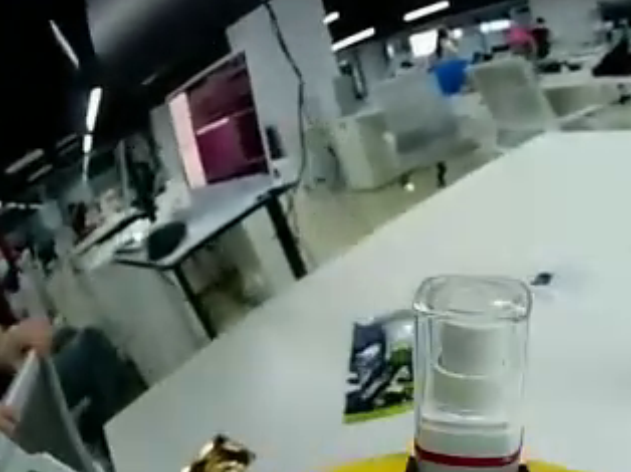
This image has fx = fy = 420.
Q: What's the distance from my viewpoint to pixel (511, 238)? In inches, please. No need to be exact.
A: 20in from the camera.
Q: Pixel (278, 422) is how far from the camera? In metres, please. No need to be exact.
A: Depth: 0.36m.
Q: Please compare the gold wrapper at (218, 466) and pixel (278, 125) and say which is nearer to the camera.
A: It looks like the gold wrapper at (218, 466) is nearer.
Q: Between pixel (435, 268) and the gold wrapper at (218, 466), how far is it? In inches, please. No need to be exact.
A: Around 14in.
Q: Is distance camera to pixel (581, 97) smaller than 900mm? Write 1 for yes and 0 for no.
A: 0
